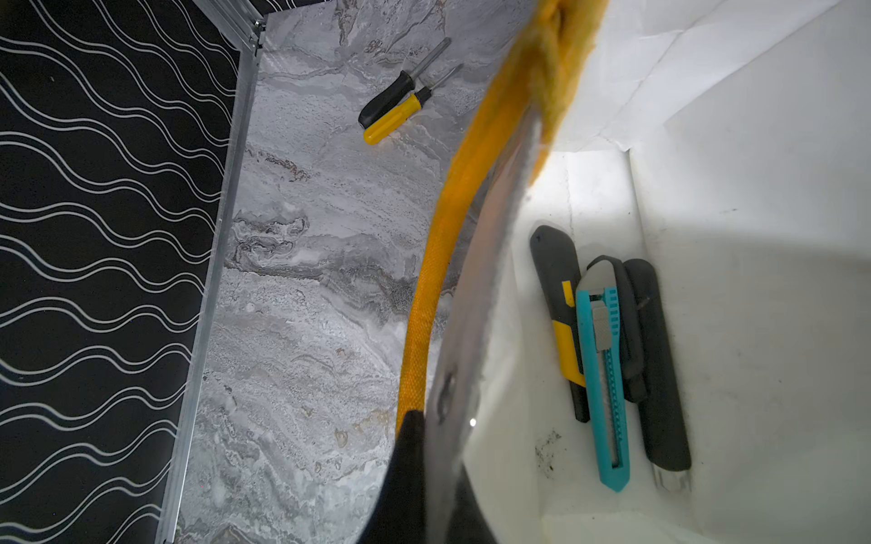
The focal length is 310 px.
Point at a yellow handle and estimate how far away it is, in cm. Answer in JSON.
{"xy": [394, 118], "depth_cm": 35.0}
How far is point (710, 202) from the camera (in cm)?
22.6
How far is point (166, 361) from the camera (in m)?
0.35
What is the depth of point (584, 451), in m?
0.25
